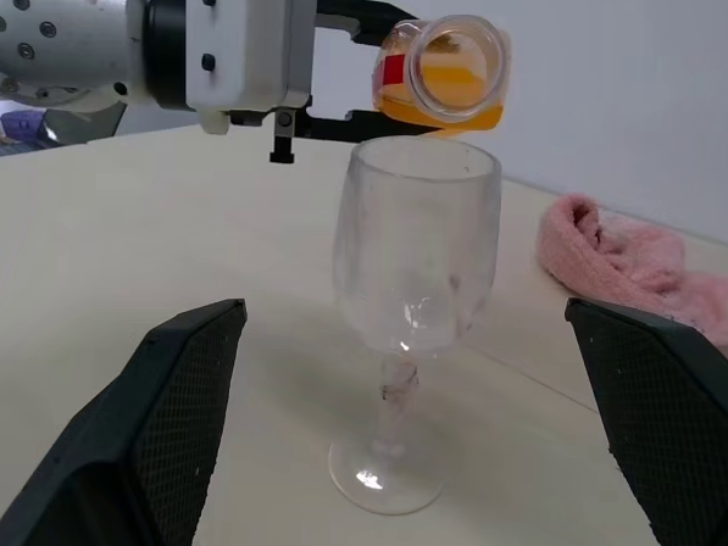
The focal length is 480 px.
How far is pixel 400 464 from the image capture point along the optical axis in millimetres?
263

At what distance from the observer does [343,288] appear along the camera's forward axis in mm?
199

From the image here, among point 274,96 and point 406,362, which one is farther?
point 406,362

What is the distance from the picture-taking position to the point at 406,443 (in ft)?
0.903

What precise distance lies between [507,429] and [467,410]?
0.026m

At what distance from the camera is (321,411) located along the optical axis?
0.291 m

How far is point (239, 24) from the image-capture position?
15.3 cm

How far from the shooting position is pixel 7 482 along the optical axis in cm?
23.4

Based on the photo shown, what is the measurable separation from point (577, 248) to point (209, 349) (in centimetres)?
38.1

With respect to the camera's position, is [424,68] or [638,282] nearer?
[424,68]

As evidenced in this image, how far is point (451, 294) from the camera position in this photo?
18.5 cm

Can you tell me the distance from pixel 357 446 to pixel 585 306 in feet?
0.666

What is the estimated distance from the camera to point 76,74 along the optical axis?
0.627 ft

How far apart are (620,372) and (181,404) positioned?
0.239 feet

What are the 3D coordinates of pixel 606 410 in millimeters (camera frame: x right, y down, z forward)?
(45, 25, 88)

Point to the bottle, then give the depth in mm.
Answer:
(444,76), 184 mm

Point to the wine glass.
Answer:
[406, 305]

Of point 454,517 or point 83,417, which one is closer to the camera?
point 83,417

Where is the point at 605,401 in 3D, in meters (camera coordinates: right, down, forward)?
(0.045, 0.024, 0.088)
